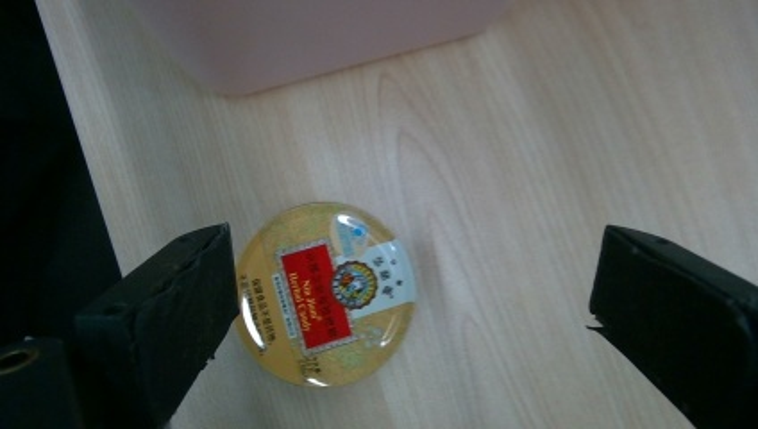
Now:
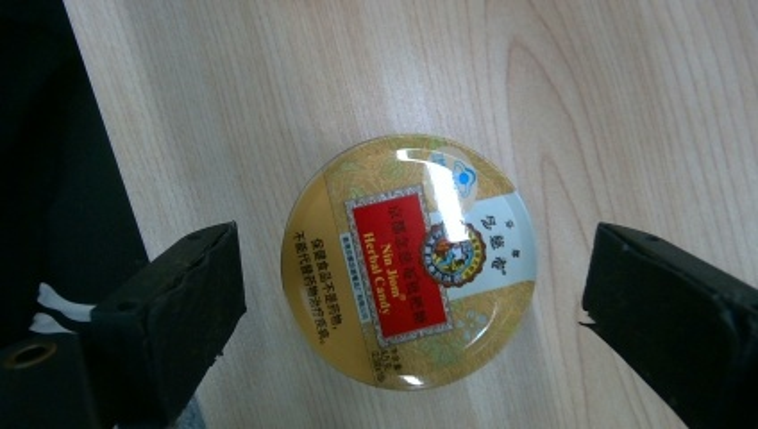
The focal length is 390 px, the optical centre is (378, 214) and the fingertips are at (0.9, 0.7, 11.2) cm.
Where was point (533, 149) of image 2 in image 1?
[420, 207]
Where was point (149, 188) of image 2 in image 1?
[132, 248]
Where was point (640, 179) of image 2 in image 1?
[501, 225]
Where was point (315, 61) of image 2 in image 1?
[257, 151]
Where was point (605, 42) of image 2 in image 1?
[466, 129]
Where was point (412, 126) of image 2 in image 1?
[330, 194]
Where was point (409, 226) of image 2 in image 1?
[321, 267]
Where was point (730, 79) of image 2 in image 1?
[556, 151]
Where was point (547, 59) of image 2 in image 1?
[426, 143]
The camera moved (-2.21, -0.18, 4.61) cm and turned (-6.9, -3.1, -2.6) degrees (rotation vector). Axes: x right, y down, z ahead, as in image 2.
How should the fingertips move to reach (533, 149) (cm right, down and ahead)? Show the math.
Same point in image 1: (420, 207)
Lens distortion: small
With the camera's turn undone = (420, 207) rotated by (6.9, 3.1, 2.6) degrees = (443, 162)
Disparity in x = 443 - 533 = -90 px
Pixels from centre = 443 - 378 = 65 px
Depth = (focal length * move right - pixels from centre * move ahead) / disparity = (390 * (-2.21) - 65 * 4.61) / (-90) = (-861.9 - 299.65) / (-90) = -1161.55 / (-90) = 12.9 cm
Right of the camera = (x - centre x) * depth / focal length = (533 - 378) * 12.9 / 390 = 5.1 cm
Down from the camera = (y - centre y) * depth / focal length = (149 - 214) * 12.9 / 390 = -2.1 cm
From the fingertips = (right, down, depth) - fingertips = (5.1, -2.1, 12.9) - (0.9, 0.7, 11.2) = (4.2, -2.8, 1.7) cm
If I closed now, would that point be between the fingertips? no
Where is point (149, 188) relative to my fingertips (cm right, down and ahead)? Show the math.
Same point in image 1: (132, 248)
Lens distortion: small
With the camera's turn undone = (132, 248) rotated by (6.9, 3.1, 2.6) degrees = (161, 190)
Disparity in x = 161 - 149 = 12 px
Pixels from centre = 161 - 378 = -217 px
Depth = (focal length * move right - pixels from centre * move ahead) / disparity = (390 * (-2.21) - (-217) * 4.61) / 12 = (-861.9 - (-1000.37)) / 12 = 138.47 / 12 = 11.5 cm
Right of the camera = (x - centre x) * depth / focal length = (149 - 378) * 11.5 / 390 = -6.8 cm
Down from the camera = (y - centre y) * depth / focal length = (188 - 214) * 11.5 / 390 = -0.8 cm
From the fingertips = (right, down, depth) - fingertips = (-6.8, -0.8, 11.5) - (0.9, 0.7, 11.2) = (-7.7, -1.5, 0.3) cm
If I closed now, would that point be between the fingertips? no
